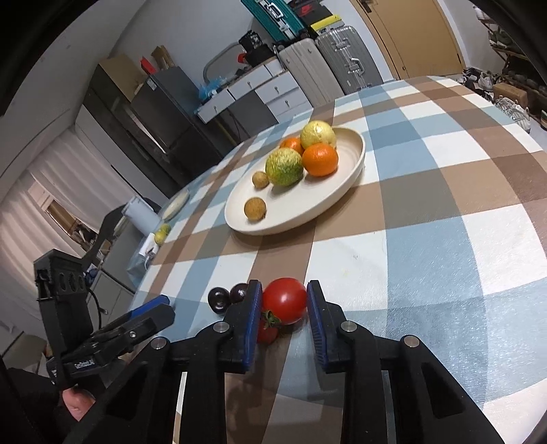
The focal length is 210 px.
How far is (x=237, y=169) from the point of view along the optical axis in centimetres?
47.0

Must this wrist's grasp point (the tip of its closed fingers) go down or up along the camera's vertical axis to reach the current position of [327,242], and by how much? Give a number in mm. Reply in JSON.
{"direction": "up", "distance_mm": 31}

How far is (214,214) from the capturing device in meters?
0.365

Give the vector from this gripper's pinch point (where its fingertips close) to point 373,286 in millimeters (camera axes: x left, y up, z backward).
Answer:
(-60, 3, -2)

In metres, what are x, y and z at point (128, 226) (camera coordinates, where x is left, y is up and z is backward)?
(1.018, 0.067, -1.107)

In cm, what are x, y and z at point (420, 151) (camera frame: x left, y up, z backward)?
(-15.1, 9.4, -18.2)

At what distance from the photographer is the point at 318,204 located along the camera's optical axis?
0.572 ft

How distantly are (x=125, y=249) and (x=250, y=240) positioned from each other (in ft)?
4.161

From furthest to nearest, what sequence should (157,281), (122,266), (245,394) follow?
(122,266)
(157,281)
(245,394)

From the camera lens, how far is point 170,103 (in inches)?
61.69

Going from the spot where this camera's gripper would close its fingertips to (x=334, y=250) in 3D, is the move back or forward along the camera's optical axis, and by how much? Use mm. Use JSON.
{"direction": "forward", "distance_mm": 41}

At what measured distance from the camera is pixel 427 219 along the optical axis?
0.135m

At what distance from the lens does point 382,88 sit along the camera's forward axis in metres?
0.366

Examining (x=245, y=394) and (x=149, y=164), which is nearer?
(x=245, y=394)

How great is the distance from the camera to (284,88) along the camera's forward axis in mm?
1433

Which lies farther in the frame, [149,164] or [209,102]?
[149,164]

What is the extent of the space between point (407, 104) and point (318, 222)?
28.7 centimetres

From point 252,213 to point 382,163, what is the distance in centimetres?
16.1

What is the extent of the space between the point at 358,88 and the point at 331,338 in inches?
71.18

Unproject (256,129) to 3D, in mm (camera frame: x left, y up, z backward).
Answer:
(317, 1247, -2211)

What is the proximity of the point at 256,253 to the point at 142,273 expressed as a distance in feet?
3.278

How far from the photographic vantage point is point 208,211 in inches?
15.57

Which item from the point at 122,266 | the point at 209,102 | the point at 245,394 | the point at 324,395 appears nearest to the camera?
the point at 324,395

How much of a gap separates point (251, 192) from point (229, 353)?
0.275 metres

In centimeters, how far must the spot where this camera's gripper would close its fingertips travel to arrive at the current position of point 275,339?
4.5

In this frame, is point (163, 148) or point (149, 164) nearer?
point (163, 148)

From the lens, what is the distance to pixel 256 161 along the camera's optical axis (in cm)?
43.2
